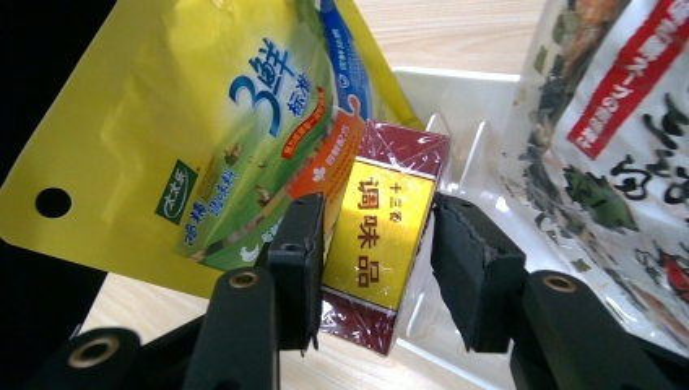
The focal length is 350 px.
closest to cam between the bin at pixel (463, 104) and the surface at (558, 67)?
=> surface at (558, 67)
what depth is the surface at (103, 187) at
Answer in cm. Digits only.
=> 8.2
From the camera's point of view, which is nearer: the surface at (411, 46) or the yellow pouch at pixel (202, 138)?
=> yellow pouch at pixel (202, 138)
